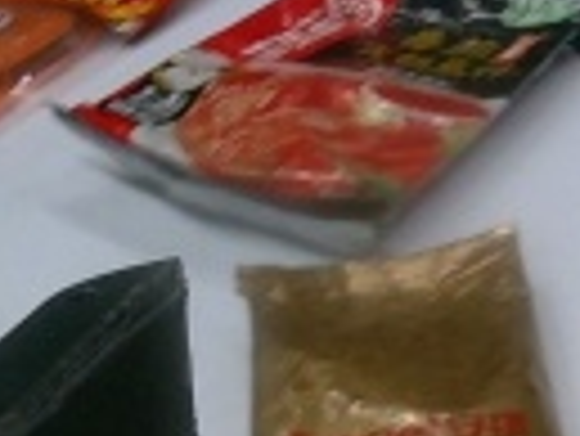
Would the point at (87,397) be farther from the viewpoint than the point at (501,406)? Return a boolean.

False

Depth reading at the point at (433,393) in cm?

26.0cm.

Report the depth value at the point at (433,343). I need it in cm.

28.1cm.

How far does the point at (352,312) lie from the point of view of this shot in cm?

29.9cm.

